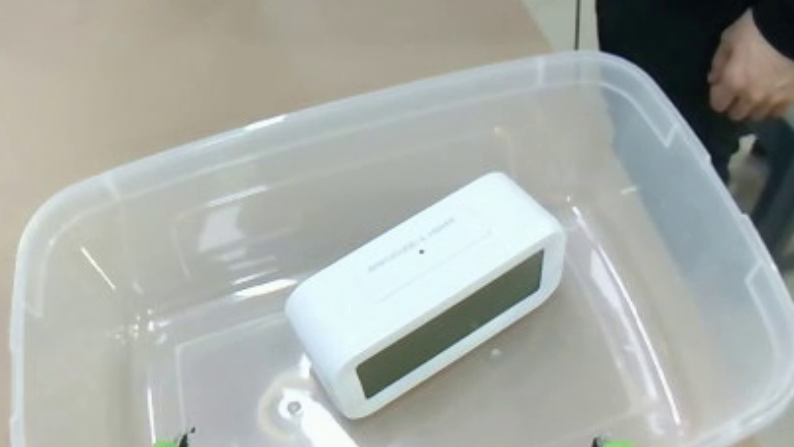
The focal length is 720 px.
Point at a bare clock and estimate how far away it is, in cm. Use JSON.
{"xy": [428, 288], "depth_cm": 32.0}
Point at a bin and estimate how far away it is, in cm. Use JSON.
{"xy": [178, 416], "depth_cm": 37.7}
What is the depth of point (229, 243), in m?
0.388
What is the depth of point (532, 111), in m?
0.363
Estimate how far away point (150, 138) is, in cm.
49.6
